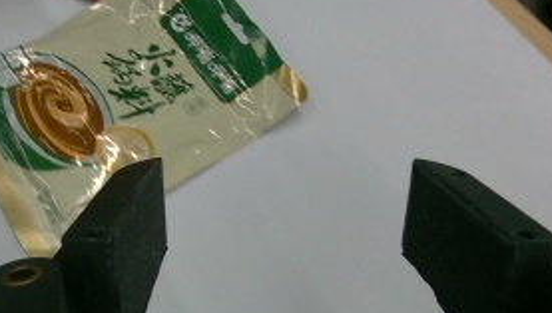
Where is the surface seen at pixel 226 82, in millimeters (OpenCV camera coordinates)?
(-31, -45, 266)

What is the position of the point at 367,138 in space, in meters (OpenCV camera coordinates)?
(0.060, -0.012, 0.289)

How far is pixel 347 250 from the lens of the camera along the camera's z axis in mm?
242

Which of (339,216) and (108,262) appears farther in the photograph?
(339,216)

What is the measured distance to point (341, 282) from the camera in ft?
0.76

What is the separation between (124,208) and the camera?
78 millimetres

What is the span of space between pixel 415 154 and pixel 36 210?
230 millimetres

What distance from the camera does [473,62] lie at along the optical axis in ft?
1.22

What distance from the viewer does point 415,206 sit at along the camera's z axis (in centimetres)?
9.8

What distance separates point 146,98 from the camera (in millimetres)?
237

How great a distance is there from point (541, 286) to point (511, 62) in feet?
1.21

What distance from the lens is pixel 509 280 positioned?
0.235 ft

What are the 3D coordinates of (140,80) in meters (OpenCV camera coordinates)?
(-0.078, -0.043, 0.243)

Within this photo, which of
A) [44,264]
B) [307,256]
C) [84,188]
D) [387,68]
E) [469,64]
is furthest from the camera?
[469,64]

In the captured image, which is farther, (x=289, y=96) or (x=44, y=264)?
(x=289, y=96)

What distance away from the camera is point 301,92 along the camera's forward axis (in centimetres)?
27.1

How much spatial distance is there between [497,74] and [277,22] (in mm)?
194

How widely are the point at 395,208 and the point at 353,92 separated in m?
0.09

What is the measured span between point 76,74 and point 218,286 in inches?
5.21

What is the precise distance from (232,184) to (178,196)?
0.03 meters

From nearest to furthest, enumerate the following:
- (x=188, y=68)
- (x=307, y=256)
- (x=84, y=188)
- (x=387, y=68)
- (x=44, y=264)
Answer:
(x=44, y=264) → (x=84, y=188) → (x=307, y=256) → (x=188, y=68) → (x=387, y=68)

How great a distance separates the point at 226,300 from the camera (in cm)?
20.6

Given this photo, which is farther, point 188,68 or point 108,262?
point 188,68
